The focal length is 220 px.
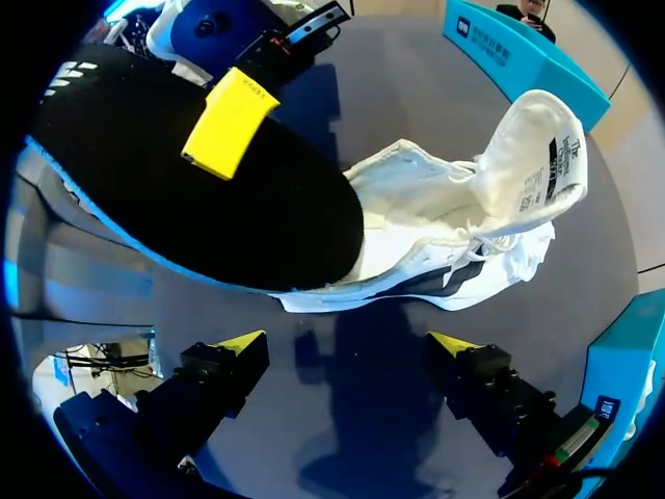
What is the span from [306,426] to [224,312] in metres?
0.16

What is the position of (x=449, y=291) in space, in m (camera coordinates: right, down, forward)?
(0.078, 0.027, 0.153)

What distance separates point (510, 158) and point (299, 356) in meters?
0.23

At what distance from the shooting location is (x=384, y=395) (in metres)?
0.18

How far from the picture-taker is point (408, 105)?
0.25 metres

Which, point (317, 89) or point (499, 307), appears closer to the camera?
point (499, 307)

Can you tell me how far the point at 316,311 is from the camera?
199 millimetres

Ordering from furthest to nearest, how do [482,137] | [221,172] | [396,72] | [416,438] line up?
[396,72] → [482,137] → [416,438] → [221,172]

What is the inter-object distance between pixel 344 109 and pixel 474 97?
8.82 inches

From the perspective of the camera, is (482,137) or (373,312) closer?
(373,312)

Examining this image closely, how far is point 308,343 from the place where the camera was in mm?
200

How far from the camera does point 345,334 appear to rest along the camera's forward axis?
19.8 centimetres

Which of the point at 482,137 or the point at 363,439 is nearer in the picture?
the point at 363,439

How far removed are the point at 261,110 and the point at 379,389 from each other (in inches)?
8.99

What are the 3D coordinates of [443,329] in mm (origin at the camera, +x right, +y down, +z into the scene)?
(93, 71, 188)

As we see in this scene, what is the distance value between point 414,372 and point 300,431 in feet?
0.46

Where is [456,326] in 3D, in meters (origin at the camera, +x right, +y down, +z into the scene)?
(0.107, 0.070, 0.187)

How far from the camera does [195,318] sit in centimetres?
22.0

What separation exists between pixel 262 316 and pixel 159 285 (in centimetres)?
19.6

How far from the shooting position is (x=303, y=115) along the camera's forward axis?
26.5 centimetres

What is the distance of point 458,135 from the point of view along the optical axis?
0.758ft

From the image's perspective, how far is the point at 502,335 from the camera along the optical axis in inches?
6.96

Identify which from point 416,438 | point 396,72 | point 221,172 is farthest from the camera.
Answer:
point 396,72
